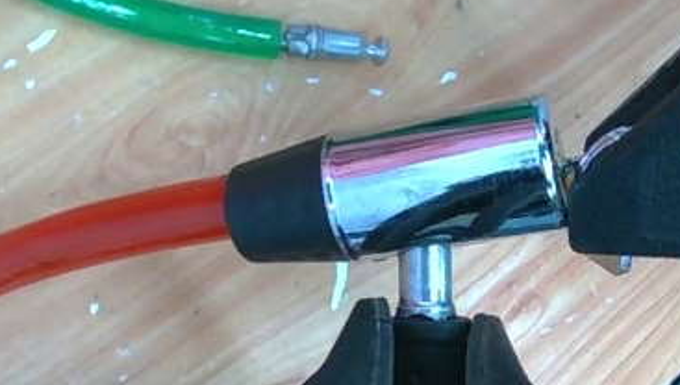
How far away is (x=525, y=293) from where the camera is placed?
0.27 metres

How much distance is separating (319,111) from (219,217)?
11.6 cm

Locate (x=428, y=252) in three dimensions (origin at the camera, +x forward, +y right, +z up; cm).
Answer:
(13.5, 1.5, -1.0)

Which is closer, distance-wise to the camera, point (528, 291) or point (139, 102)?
point (139, 102)

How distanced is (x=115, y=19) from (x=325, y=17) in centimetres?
6.4

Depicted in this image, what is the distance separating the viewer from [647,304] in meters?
0.28

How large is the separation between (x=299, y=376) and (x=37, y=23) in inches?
5.06

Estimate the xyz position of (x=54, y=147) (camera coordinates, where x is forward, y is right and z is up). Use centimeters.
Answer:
(24.0, -8.0, 1.3)

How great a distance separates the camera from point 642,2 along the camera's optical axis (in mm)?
293

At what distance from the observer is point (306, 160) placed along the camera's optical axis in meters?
0.14

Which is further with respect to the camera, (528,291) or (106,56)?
(528,291)

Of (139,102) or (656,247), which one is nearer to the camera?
(656,247)

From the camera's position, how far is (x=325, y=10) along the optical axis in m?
0.26

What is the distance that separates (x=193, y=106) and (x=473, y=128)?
135mm

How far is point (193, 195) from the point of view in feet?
0.50

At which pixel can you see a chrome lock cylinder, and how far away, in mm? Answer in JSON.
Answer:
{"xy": [438, 176], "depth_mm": 132}

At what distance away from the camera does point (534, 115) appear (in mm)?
132

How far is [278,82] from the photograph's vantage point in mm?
257
